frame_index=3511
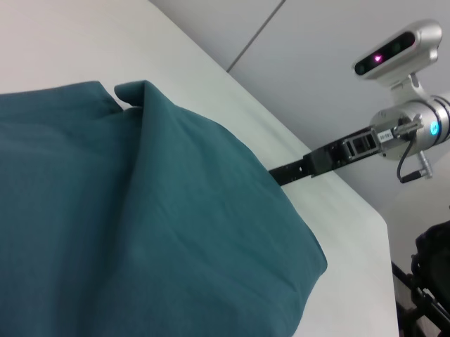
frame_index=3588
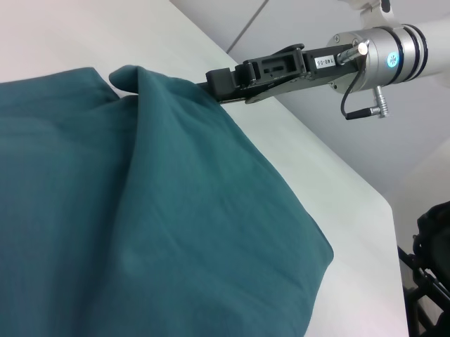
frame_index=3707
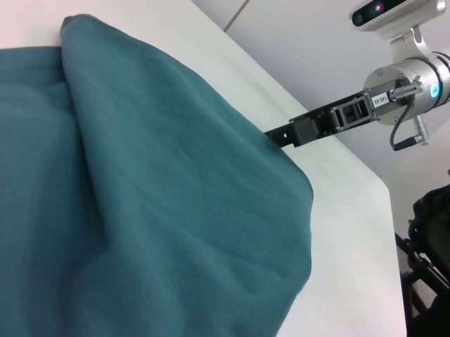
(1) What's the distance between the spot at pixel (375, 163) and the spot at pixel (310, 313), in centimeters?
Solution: Around 50.0 centimetres, point to point.
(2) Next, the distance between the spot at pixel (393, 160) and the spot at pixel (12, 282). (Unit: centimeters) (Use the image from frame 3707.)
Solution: roughly 69.4 centimetres
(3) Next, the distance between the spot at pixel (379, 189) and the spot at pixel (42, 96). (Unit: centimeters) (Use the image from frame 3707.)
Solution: My estimate is 54.8 centimetres.
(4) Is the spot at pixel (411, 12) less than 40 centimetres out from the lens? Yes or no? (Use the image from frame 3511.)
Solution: No
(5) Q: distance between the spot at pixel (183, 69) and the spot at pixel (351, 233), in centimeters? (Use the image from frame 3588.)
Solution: About 29.5 centimetres apart.
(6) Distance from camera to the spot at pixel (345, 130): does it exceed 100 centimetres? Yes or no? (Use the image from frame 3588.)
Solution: No
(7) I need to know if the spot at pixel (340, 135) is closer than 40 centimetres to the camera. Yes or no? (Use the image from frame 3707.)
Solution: No
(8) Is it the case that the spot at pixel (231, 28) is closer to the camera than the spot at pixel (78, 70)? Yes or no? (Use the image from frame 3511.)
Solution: No
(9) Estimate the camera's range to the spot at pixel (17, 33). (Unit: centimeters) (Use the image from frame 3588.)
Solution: Maybe 35.8 centimetres.
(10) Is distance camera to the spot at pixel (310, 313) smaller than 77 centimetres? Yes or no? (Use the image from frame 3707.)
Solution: Yes
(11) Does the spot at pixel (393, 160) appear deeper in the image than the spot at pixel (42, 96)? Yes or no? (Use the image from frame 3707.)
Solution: Yes
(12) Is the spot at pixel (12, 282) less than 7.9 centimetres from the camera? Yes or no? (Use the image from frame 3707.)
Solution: No
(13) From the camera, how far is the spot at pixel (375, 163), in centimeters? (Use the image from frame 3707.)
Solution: Roughly 76.5 centimetres.
